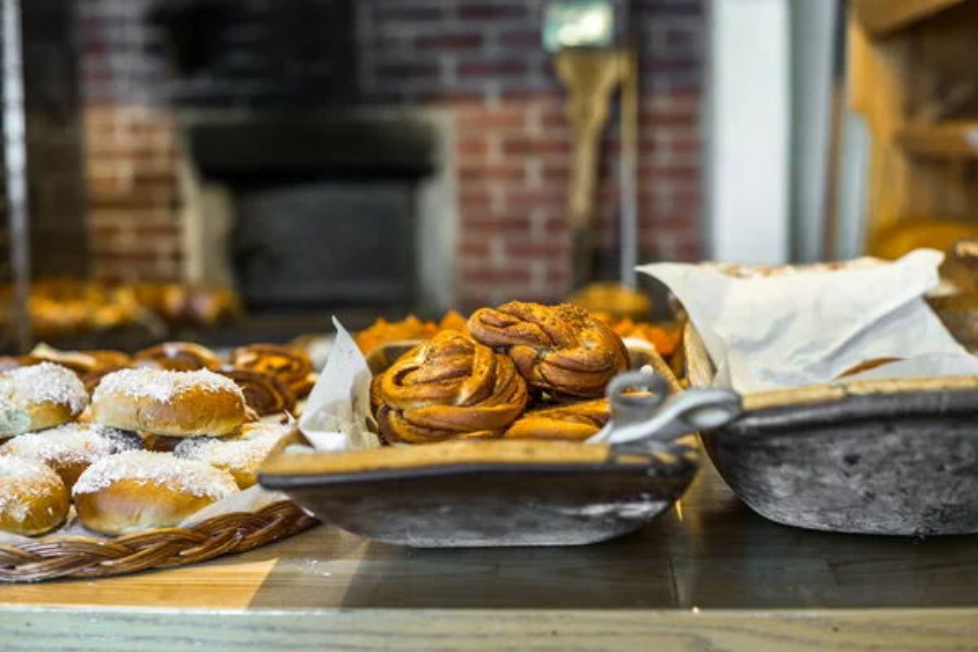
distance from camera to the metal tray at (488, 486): 106.1 cm
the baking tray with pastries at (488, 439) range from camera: 113.3 cm
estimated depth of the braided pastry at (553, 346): 119.6 cm
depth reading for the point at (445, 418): 113.6 cm
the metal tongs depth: 105.5 cm
